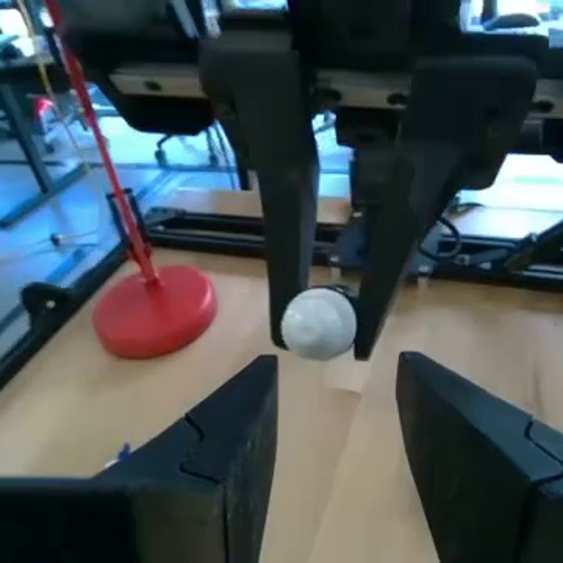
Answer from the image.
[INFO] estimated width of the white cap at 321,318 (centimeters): 1.8
